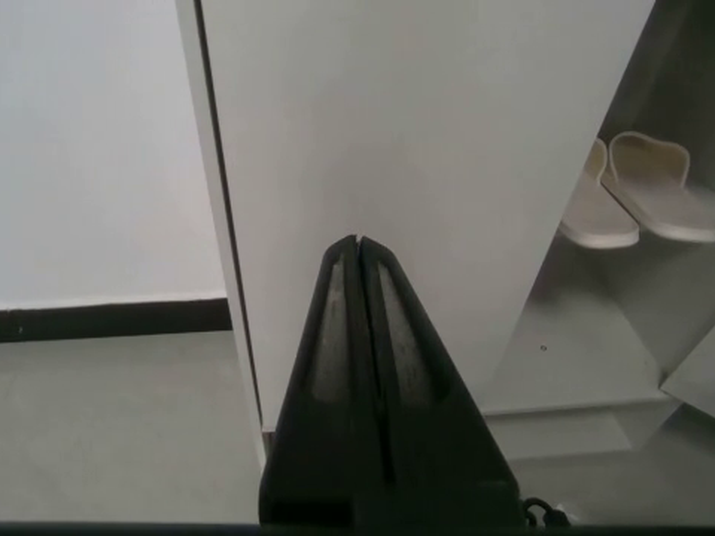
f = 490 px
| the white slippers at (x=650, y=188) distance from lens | 49.2 cm |
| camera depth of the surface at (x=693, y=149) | 54.4 cm |
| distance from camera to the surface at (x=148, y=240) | 63.7 cm |
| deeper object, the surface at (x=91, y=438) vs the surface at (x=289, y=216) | The surface at (x=91, y=438) |
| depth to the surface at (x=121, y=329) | 72.0 cm |
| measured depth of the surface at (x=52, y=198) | 57.8 cm |
